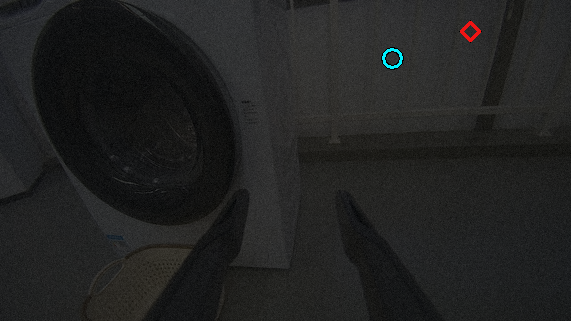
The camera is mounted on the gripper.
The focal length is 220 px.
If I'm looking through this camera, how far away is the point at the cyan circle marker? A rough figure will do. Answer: From where the picture was taken, the point at the cyan circle marker is about 110 centimeters away.
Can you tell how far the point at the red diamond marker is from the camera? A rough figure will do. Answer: The distance from the camera to the point at the red diamond marker is 101 centimeters.
